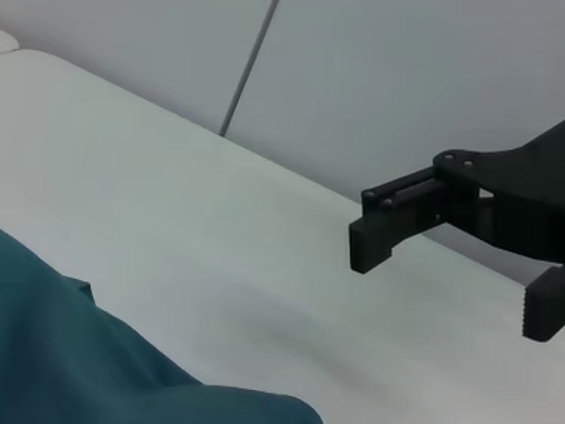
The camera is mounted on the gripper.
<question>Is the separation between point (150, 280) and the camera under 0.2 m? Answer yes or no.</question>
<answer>no</answer>
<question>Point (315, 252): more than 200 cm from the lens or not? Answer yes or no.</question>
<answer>no</answer>
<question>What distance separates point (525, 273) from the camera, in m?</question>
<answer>Maybe 0.757 m.</answer>
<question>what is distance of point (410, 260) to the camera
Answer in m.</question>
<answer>Close to 0.694 m.</answer>
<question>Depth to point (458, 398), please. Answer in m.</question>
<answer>Estimated at 0.533 m.</answer>
